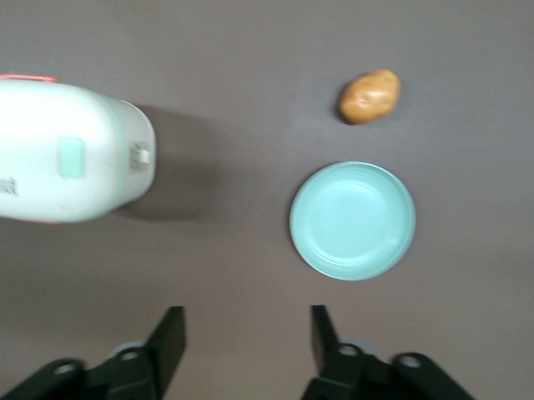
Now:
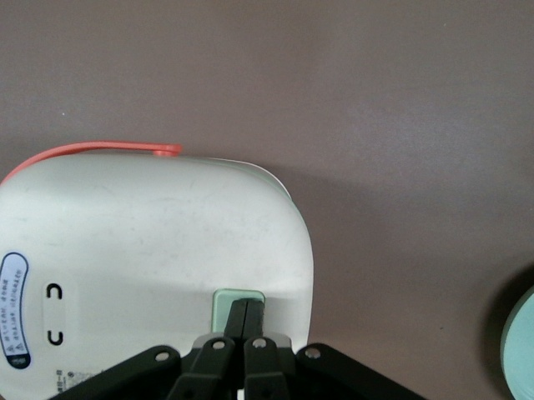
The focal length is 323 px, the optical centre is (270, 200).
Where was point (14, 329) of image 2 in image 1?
out of view
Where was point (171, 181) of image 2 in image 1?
[38, 84]
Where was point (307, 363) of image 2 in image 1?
on the gripper
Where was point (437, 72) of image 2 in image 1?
[245, 41]
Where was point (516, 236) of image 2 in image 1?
[304, 148]
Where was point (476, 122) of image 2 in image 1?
[272, 73]
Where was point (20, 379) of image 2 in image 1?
out of view
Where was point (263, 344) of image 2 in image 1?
on the gripper
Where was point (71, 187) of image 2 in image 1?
out of view
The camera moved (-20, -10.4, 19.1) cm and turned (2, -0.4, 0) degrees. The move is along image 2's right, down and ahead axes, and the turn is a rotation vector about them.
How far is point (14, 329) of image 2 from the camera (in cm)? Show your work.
In image 1: out of view, so can't triangulate
Estimated depth ≈ 16.2 cm
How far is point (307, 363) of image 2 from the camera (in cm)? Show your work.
In image 1: it moves with the camera, so can't triangulate
Estimated depth ≈ 10.1 cm
